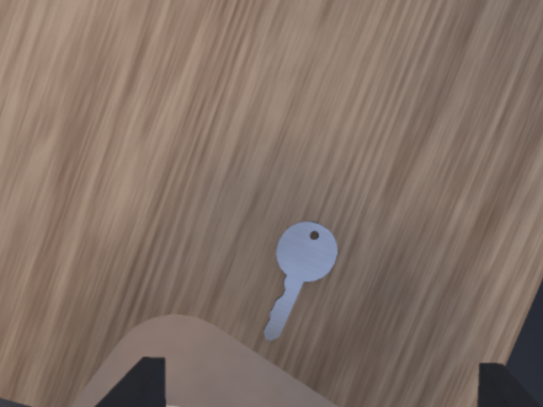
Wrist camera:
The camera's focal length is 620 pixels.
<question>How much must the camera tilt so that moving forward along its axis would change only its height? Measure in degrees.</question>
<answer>9 deg</answer>
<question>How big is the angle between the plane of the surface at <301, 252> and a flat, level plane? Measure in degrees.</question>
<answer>0 deg</answer>
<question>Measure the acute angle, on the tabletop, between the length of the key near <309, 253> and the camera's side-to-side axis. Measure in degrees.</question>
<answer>76 deg</answer>
